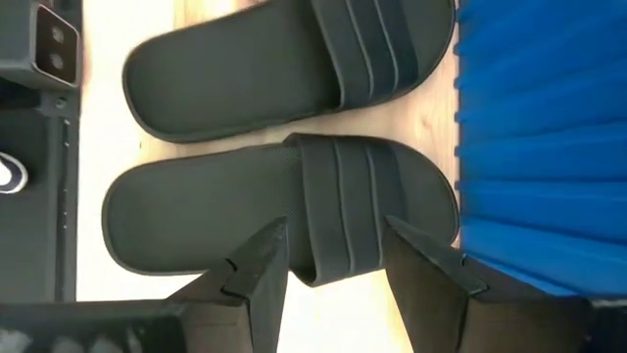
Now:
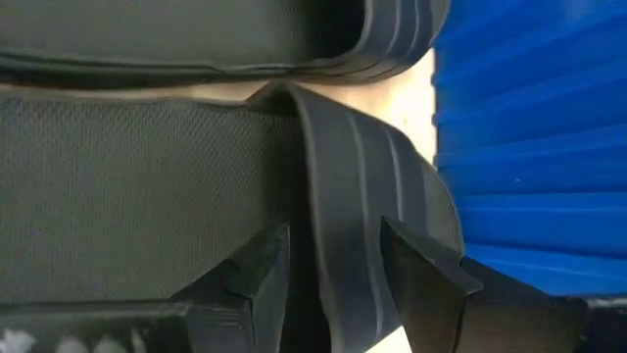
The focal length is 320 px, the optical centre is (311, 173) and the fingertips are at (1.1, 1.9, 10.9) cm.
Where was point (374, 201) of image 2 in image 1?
[350, 201]
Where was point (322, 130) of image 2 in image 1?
[314, 159]
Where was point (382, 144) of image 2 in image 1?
[365, 158]
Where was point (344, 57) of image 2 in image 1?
[341, 107]
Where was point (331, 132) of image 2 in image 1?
[320, 159]
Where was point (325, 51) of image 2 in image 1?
[332, 101]
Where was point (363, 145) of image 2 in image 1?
[343, 164]
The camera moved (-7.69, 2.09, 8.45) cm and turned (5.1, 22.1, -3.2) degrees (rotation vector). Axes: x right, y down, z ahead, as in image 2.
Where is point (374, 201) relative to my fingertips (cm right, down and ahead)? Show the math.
In image 1: (350, 201)
Lens distortion: small
Without the rotation = (350, 201) rotated by (-5.1, -22.1, 3.2) degrees = (221, 230)
Shift in x = 221 − 374 = -153 px
Pixels from centre = 221 − 311 = -90 px
Depth = (focal length × move right − pixels from centre × move ahead) ÷ shift = (320 × (-7.69) − (-90) × 8.45) ÷ (-153) = (-2460.8 − (-760.5)) ÷ (-153) = -1700.3 ÷ (-153) = 11.1 cm
Right of the camera = (x − centre x) × depth ÷ focal length = (374 − 311) × 11.1 ÷ 320 = 2.2 cm
Down from the camera = (y − centre y) × depth ÷ focal length = (201 − 173) × 11.1 ÷ 320 = 1.0 cm
Offset = (right, down, depth) − fingertips = (2.2, 1.0, 11.1) − (1.1, 1.9, 10.9) = (1.1, -0.9, 0.2) cm
If I closed now, would that point be between the fingertips? yes
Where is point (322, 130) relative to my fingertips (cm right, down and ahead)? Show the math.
In image 1: (314, 159)
Lens distortion: small
Without the rotation = (314, 159) rotated by (-5.1, -22.1, 3.2) degrees = (185, 184)
Shift in x = 185 − 322 = -137 px
Pixels from centre = 185 − 311 = -126 px
Depth = (focal length × move right − pixels from centre × move ahead) ÷ shift = (320 × (-7.69) − (-126) × 8.45) ÷ (-137) = (-2460.8 − (-1064.7)) ÷ (-137) = -1396.1 ÷ (-137) = 10.2 cm
Right of the camera = (x − centre x) × depth ÷ focal length = (322 − 311) × 10.2 ÷ 320 = 0.4 cm
Down from the camera = (y − centre y) × depth ÷ focal length = (130 − 173) × 10.2 ÷ 320 = -1.4 cm
Offset = (right, down, depth) − fingertips = (0.4, -1.4, 10.2) − (1.1, 1.9, 10.9) = (-0.7, -3.3, -0.7) cm
If I closed now, would that point be between the fingertips? no
